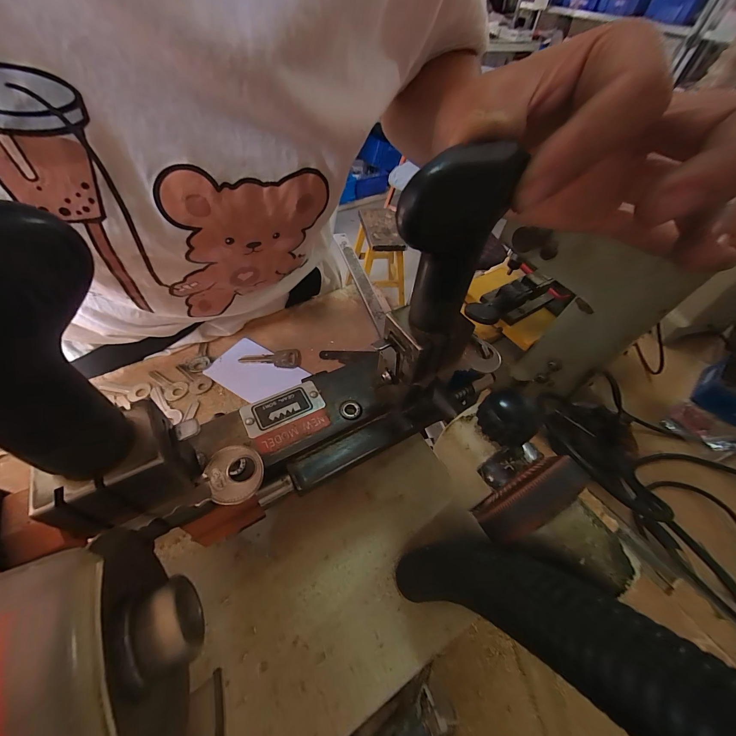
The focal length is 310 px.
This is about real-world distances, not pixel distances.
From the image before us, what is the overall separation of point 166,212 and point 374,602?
214mm

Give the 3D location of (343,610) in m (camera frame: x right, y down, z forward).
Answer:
(-0.012, 0.116, 0.149)

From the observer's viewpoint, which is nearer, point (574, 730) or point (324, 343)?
point (574, 730)

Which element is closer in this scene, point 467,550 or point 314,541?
point 467,550

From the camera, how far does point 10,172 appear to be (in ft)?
0.383

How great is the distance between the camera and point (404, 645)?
0.142 metres

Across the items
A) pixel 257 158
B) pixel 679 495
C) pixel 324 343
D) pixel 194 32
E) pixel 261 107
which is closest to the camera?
pixel 194 32

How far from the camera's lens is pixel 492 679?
175 millimetres

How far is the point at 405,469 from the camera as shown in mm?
190

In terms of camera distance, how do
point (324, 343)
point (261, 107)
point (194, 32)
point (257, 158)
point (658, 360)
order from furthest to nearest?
point (658, 360), point (324, 343), point (257, 158), point (261, 107), point (194, 32)

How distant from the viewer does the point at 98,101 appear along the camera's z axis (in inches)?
4.68

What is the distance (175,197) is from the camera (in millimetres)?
147

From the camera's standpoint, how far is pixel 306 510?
17.3 cm

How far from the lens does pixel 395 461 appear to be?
19.3 cm

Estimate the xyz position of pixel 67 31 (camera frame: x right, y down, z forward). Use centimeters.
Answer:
(-10.1, -11.3, 10.5)

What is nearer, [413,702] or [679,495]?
[413,702]

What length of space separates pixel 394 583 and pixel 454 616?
0.031m

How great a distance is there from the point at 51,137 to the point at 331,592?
0.732 feet

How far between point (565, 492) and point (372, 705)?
0.123 meters

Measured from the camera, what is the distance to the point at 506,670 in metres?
0.177

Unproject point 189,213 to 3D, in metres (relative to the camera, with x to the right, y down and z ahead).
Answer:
(-0.088, -0.076, 0.154)

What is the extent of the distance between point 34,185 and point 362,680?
9.58 inches

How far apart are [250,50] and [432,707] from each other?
0.941 feet
